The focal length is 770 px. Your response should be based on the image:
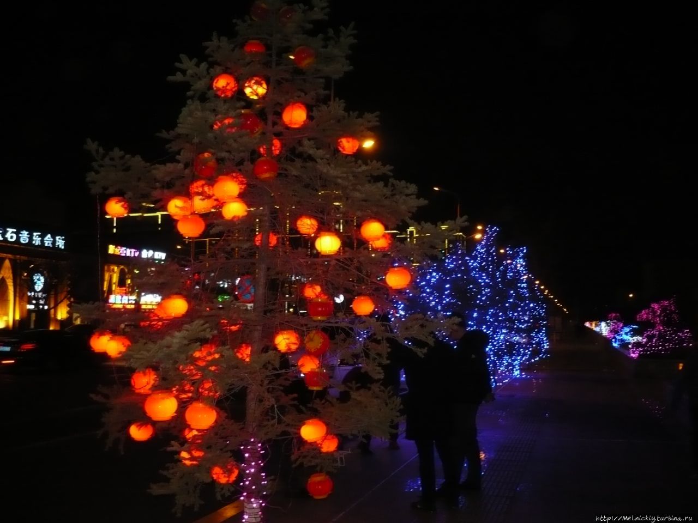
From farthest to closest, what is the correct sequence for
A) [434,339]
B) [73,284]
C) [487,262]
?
[73,284] > [487,262] > [434,339]

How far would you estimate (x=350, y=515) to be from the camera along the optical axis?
6492 mm

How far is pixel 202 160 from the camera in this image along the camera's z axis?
4.93 m

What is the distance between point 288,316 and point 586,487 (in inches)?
156

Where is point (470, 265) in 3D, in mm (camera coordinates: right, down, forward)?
(2479, 72, 15719)

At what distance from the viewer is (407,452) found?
31.2ft

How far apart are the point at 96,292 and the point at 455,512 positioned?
33.8 metres

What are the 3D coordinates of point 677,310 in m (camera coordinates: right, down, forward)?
(10.00, 1.49, 23.56)

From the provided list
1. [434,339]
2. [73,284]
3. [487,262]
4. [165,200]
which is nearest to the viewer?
[165,200]

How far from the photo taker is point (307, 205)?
5391mm

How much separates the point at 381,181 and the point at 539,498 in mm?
3612

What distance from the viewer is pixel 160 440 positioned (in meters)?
11.8

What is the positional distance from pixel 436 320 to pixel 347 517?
2.24 m

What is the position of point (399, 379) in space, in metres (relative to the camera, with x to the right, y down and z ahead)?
(0.64, 1.48, 9.67)

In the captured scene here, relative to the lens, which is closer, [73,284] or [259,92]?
[259,92]

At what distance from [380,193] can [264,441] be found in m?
2.06

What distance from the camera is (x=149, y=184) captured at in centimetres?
512

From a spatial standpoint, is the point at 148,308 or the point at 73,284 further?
the point at 73,284

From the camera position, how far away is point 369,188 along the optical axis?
500 centimetres

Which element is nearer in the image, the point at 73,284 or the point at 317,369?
the point at 317,369

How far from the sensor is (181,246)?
5.82 metres

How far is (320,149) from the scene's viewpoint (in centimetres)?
516

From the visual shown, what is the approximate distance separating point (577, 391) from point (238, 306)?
14.1 m
